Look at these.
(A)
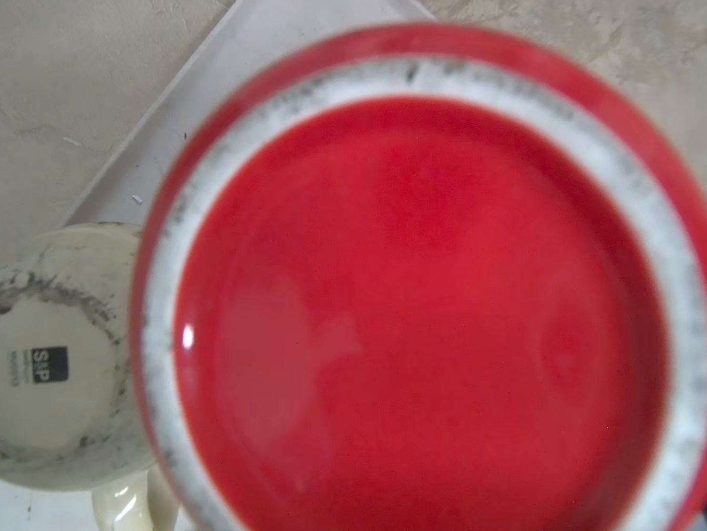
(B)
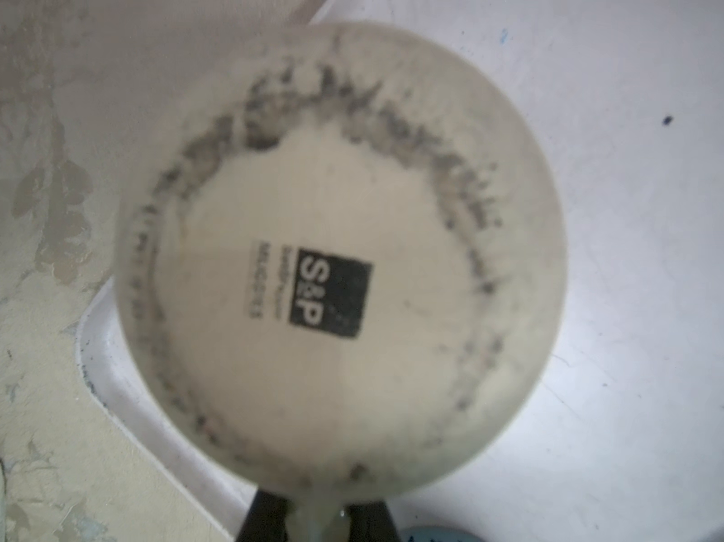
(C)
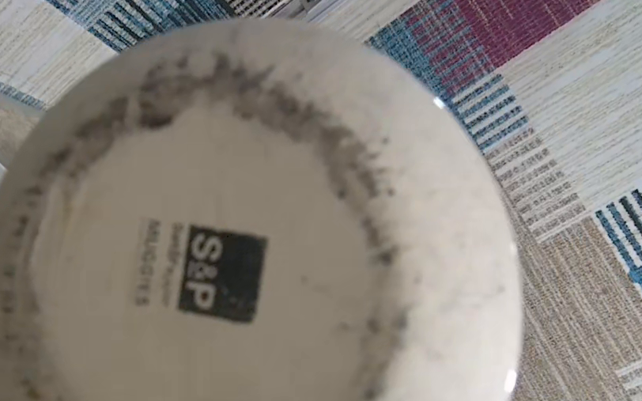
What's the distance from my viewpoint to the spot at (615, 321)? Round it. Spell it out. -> sixty-five centimetres
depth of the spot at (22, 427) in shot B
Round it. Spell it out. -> fifteen centimetres
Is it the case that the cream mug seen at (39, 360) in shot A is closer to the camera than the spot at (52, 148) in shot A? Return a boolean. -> true
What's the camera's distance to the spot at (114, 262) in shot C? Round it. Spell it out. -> seven centimetres
